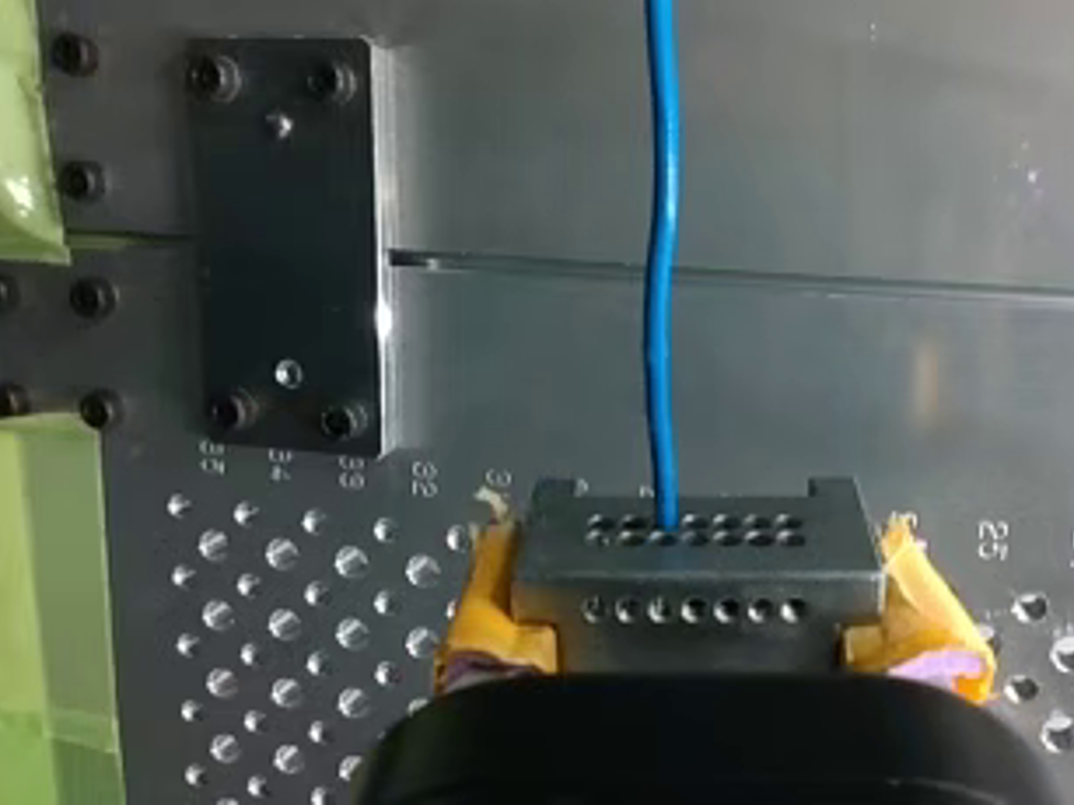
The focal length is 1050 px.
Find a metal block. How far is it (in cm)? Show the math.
Position in the image: (281, 99)
Endpoints: (281, 40), (299, 446)
Span in the image = √((299 − 281)² + (446 − 40)²) = 406 px
Real span ≈ 9.7 cm
Depth = focal length × real span ÷ span in the image = 1050 × 9.7 ÷ 406 = 25.1 cm
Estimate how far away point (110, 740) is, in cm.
30.5
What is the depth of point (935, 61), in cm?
22.2
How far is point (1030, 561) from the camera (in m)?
0.24
